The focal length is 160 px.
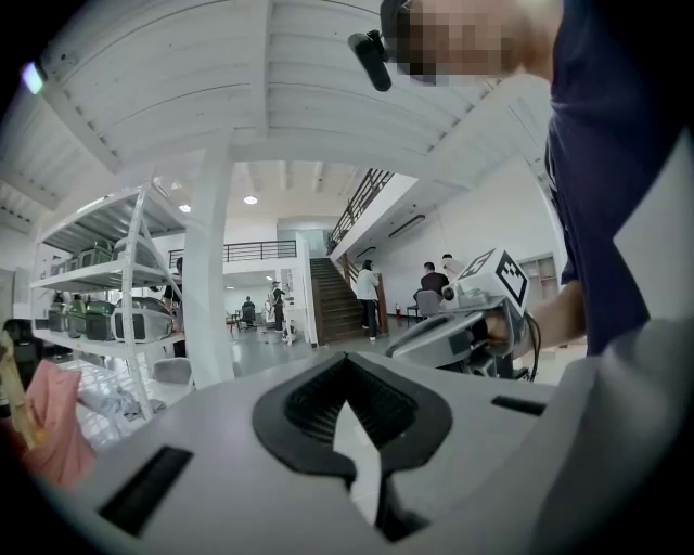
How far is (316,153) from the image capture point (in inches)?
56.05

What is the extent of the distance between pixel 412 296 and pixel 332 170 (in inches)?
197.85

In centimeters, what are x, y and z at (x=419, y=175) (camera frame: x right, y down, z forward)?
(100.3, -137.3, 191.1)

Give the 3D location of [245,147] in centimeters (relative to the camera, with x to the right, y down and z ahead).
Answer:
(-91.2, -117.0, 112.7)

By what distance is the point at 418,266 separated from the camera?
3.83 metres

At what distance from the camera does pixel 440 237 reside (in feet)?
10.35

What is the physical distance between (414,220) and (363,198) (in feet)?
5.12

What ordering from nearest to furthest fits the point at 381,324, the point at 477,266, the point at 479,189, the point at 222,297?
the point at 477,266 → the point at 222,297 → the point at 479,189 → the point at 381,324

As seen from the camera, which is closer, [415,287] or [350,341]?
[350,341]

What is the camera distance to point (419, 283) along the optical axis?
384.8cm

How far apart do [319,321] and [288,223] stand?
4.95 meters

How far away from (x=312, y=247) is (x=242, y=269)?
2904 millimetres

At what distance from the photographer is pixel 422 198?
2.97 m

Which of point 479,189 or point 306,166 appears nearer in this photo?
point 479,189

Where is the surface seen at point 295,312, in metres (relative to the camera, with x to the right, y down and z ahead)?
(-1.102, 0.822, 3.471)

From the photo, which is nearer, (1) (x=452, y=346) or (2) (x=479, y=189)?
(1) (x=452, y=346)

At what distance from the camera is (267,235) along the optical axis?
242.91 inches

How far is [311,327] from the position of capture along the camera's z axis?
296.7 centimetres

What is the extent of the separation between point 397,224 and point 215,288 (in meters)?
4.00

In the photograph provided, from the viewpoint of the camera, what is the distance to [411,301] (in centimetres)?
414.5

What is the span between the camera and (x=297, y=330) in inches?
146.10

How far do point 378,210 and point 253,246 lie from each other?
5225mm

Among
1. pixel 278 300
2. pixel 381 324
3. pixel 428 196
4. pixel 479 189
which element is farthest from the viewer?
pixel 278 300
